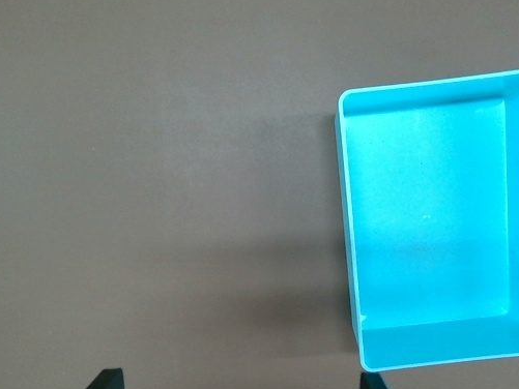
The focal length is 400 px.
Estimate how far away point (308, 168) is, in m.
0.530
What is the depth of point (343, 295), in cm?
55.5
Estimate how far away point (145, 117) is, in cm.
52.3
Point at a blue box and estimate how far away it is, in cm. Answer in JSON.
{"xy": [454, 165], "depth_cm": 52.7}
